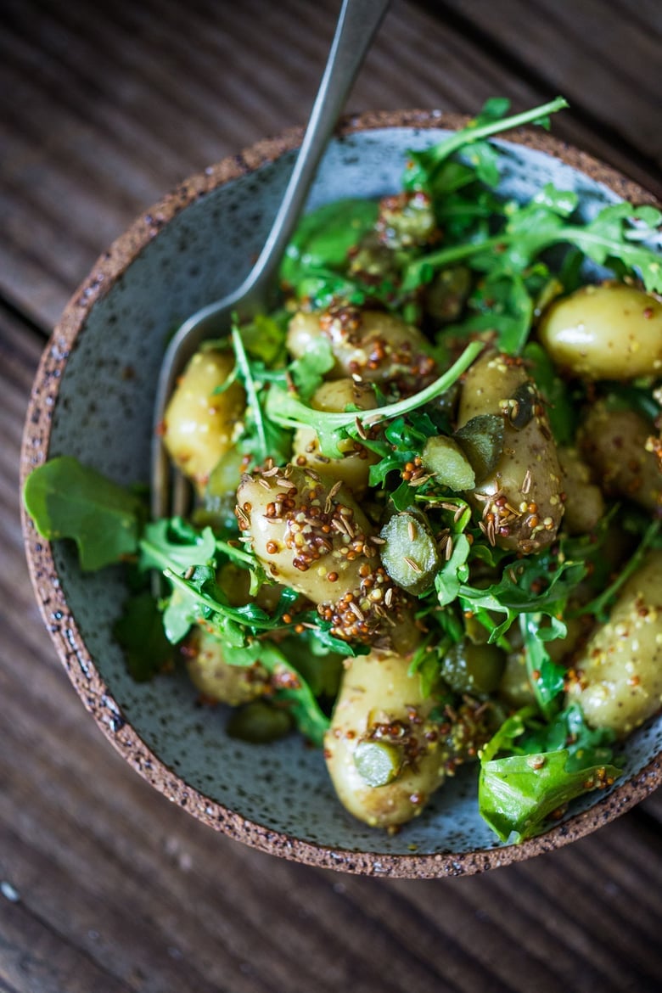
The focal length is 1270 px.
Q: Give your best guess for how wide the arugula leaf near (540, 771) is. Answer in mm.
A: 26
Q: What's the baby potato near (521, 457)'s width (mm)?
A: 24
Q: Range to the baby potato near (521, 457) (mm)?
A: 307
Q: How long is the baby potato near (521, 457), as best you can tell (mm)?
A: 50
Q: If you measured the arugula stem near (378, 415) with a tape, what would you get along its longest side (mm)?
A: 53
